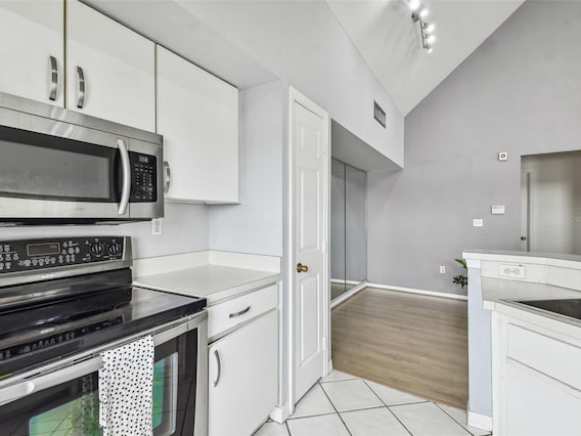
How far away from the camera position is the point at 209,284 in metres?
1.54

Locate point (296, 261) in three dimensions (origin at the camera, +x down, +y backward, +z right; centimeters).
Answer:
(29, -199, 3)

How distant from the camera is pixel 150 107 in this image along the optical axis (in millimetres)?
1420

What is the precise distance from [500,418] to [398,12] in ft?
11.0

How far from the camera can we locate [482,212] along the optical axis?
15.2 ft

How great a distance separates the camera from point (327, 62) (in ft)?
8.00

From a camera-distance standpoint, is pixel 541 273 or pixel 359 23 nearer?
pixel 541 273

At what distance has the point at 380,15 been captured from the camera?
2855mm

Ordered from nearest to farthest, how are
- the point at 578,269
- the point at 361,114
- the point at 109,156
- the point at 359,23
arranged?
the point at 109,156 → the point at 578,269 → the point at 359,23 → the point at 361,114

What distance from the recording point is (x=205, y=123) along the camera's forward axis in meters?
1.73

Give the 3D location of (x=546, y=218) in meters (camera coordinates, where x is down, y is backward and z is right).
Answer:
(0.01, -4.59, 3.79)

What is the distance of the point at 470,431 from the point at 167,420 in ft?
5.77

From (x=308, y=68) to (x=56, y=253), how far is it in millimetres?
1885

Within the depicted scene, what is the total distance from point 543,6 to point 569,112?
1516mm

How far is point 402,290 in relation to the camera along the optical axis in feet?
17.1

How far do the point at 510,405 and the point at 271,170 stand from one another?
165 cm

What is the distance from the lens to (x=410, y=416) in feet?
6.43

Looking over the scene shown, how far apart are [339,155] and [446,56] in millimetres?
2043

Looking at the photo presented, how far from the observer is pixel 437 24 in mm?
3435

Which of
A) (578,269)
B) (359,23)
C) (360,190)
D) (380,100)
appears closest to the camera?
(578,269)

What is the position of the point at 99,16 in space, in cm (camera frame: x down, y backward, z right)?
(-83, -122, -79)

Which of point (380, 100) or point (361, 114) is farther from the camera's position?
point (380, 100)

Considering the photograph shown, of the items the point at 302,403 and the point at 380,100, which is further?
the point at 380,100
